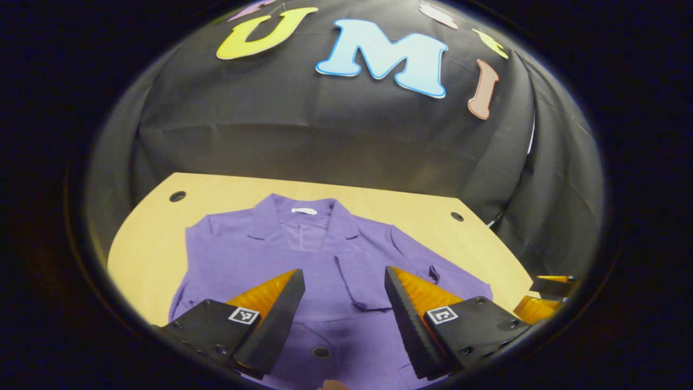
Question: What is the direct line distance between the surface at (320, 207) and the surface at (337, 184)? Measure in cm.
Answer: 17.5

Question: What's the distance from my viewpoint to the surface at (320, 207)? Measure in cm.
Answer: 37.1

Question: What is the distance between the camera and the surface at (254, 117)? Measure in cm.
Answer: 38.2

